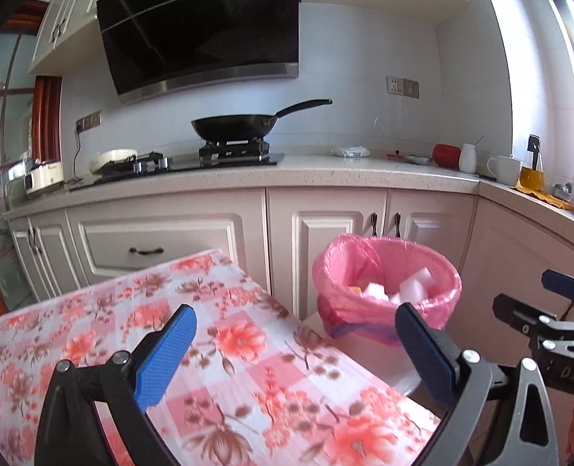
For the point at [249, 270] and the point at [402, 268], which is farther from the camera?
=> The point at [249, 270]
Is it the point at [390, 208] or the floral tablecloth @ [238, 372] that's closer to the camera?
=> The floral tablecloth @ [238, 372]
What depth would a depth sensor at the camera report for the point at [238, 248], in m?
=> About 0.612 metres
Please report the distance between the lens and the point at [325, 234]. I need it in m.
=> About 0.586 metres
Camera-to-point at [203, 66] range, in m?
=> About 0.796 metres
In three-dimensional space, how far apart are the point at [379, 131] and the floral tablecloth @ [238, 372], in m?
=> About 1.091 metres
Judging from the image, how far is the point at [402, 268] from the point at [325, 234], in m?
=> About 0.207 metres
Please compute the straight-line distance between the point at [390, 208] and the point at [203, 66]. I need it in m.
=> About 0.919 metres
